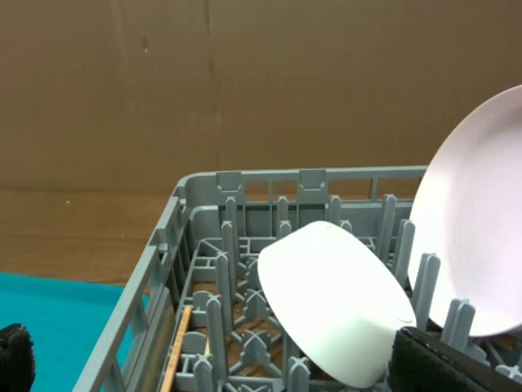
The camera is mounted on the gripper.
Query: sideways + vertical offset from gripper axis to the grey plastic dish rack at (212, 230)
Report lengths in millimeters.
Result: 1 mm to the left; 145 mm down
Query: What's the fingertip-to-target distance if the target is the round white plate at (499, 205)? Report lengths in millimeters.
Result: 287 mm
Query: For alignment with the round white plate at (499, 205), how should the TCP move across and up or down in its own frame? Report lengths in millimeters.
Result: 215 mm to the right; 43 mm down
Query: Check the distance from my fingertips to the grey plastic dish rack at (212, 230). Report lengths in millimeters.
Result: 365 mm
